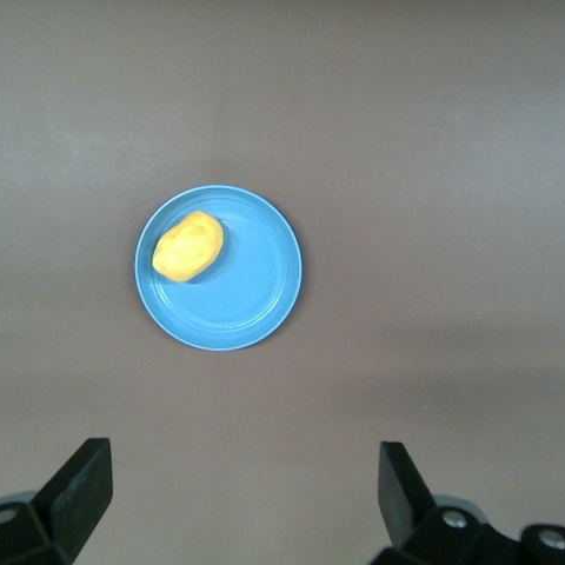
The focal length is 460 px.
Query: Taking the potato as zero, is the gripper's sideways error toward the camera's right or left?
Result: Right
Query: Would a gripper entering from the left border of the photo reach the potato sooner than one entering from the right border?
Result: Yes
